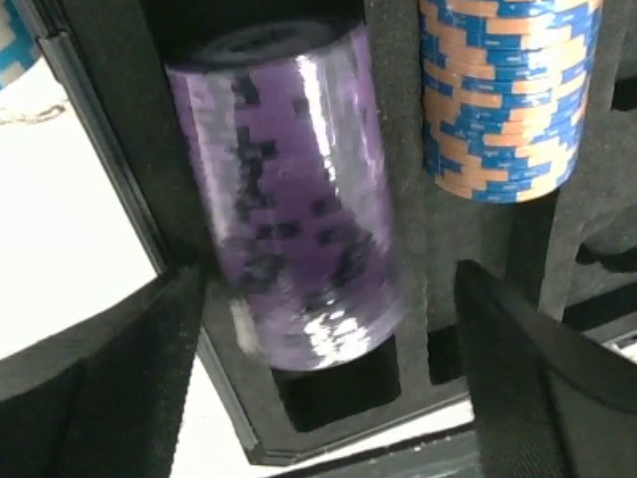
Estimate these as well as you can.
* **estimated depth of pixel (7, 70):** 12.5 cm
* **pixel (397, 199) z-depth:** 15.6 cm
* **farther from camera (pixel (262, 26) vs pixel (599, 275)):** pixel (599, 275)
* **nearer the camera, pixel (466, 134) or pixel (224, 75):** pixel (224, 75)
* **pixel (477, 265) camera depth:** 13.8 cm
* **spatial distance pixel (224, 75) to pixel (466, 134):** 5.4 cm
